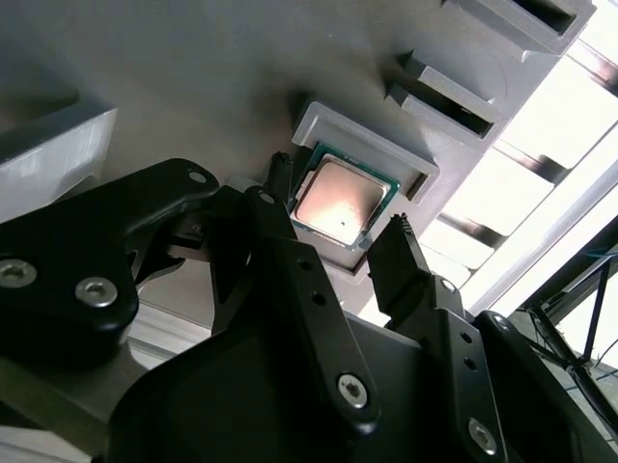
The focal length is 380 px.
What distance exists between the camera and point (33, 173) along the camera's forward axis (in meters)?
0.118

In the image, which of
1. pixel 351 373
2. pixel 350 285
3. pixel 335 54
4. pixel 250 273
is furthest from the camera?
pixel 350 285

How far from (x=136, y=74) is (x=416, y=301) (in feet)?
0.429

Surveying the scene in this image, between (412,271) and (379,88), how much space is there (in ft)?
0.234

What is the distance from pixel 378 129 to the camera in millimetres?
153

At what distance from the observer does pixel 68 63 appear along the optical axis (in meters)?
0.143

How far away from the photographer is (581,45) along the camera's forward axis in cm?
14.2

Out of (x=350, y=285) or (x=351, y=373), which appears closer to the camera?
(x=351, y=373)

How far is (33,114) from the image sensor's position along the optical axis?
15.3 centimetres

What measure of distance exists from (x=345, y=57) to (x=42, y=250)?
0.117 m

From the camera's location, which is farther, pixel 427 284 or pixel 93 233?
pixel 427 284

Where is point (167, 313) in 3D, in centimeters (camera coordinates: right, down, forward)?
(-8.0, 4.8, 21.6)

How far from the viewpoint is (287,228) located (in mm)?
104

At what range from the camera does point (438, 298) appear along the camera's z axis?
0.109 metres

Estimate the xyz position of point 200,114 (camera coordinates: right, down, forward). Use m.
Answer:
(-0.043, -0.046, 0.152)

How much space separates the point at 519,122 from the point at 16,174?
180 mm

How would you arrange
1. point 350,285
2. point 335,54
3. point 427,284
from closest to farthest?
point 427,284 → point 335,54 → point 350,285

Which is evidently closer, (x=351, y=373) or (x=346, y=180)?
(x=351, y=373)

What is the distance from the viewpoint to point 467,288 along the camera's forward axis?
0.202 meters

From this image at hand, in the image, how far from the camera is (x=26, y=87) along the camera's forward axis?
0.148 metres

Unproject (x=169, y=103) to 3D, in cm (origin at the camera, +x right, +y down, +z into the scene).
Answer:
(-5.5, -5.0, 15.0)

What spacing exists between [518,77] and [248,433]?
0.150 m

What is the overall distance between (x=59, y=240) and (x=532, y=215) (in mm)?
187
